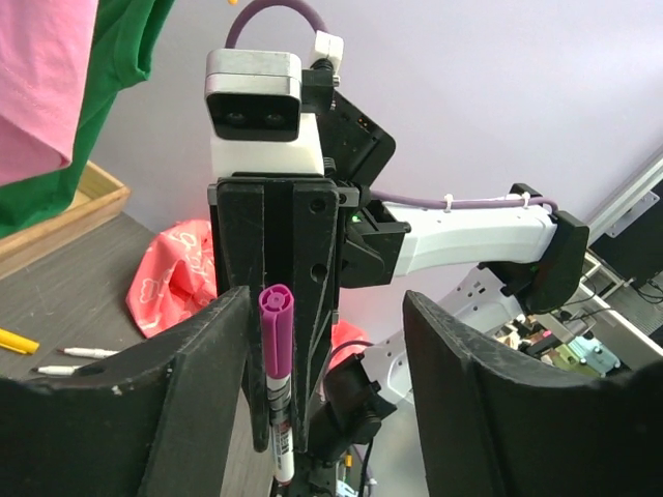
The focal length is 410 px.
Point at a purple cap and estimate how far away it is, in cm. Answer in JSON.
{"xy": [275, 300], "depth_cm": 14.3}
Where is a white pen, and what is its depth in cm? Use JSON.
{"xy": [73, 351], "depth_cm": 43.1}
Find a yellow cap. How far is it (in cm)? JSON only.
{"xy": [10, 341], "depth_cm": 39.3}
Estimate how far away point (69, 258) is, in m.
0.542
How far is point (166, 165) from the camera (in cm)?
72.2
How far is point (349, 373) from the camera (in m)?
0.510
